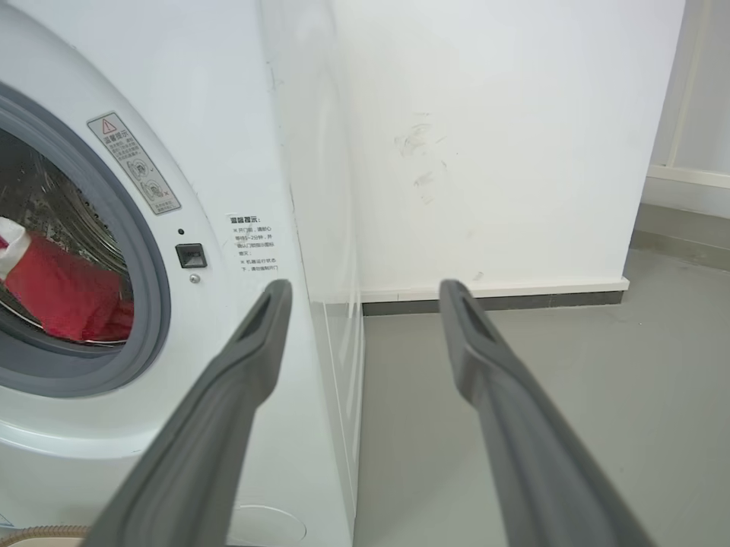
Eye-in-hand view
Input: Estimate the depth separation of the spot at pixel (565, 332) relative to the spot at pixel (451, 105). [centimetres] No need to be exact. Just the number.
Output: 12
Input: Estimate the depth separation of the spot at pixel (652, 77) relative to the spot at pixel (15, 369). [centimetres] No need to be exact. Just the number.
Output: 33
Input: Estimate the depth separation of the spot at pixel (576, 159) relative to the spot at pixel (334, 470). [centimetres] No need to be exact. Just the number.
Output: 39
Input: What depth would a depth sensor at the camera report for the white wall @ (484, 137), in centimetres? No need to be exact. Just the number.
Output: 82
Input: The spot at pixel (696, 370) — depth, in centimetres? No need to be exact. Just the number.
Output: 77
